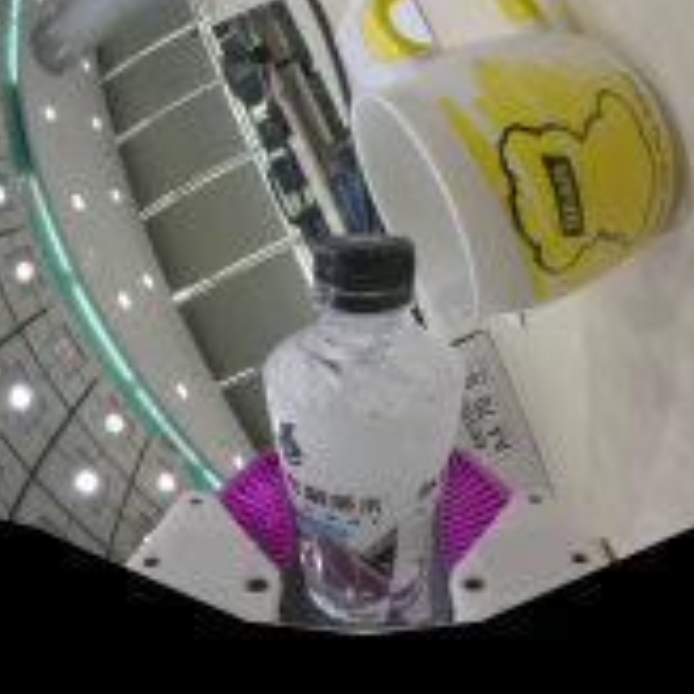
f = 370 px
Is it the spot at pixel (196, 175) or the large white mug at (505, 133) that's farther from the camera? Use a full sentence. Of the spot at pixel (196, 175) and the large white mug at (505, 133), the one sitting further away is the spot at pixel (196, 175).
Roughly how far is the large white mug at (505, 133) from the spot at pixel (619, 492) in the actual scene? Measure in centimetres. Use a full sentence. As the crow flies, the large white mug at (505, 133) to the spot at pixel (619, 492) is 26 cm.
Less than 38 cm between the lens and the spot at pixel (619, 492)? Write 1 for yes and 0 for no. 1
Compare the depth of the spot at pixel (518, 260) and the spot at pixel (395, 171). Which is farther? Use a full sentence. Between the spot at pixel (518, 260) and the spot at pixel (395, 171), the one lying at greater depth is the spot at pixel (395, 171).
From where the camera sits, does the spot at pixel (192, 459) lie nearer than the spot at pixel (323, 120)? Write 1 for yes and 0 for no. 0
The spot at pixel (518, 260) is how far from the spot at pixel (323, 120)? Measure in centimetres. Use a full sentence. The spot at pixel (323, 120) and the spot at pixel (518, 260) are 161 cm apart.
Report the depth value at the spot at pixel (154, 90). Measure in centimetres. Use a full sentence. Looking through the camera, the spot at pixel (154, 90) is about 403 cm away.
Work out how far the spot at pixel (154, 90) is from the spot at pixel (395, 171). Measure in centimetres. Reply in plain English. Straight-line distance, the spot at pixel (154, 90) to the spot at pixel (395, 171): 619 cm.
